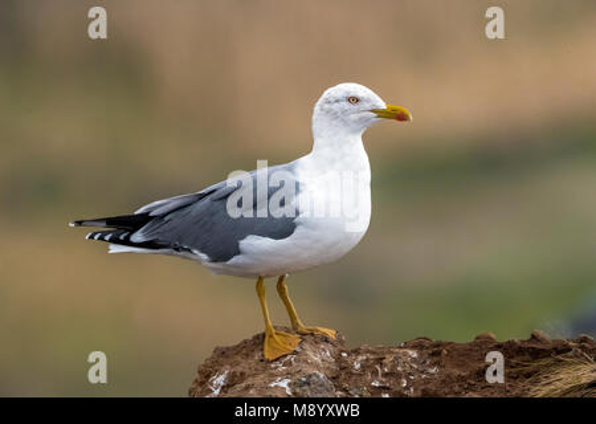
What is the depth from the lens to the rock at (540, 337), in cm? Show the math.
Opposite edges: (530, 334), (550, 340)
Actual size across the line of sight ≈ 11.0 cm
Size in pixels = sqrt((550 - 530)^2 + (340 - 334)^2) = 21 px
Focal length ≈ 880 px
Distance = focal length * actual size / size in pixels = 880 * 11.0 / 21 = 461.0 cm
